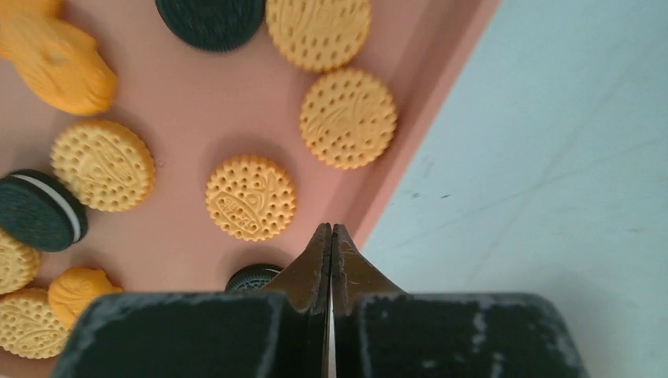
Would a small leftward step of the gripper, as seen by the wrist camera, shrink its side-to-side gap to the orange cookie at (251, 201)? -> yes
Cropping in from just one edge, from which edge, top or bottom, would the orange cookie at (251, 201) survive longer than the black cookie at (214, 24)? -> top
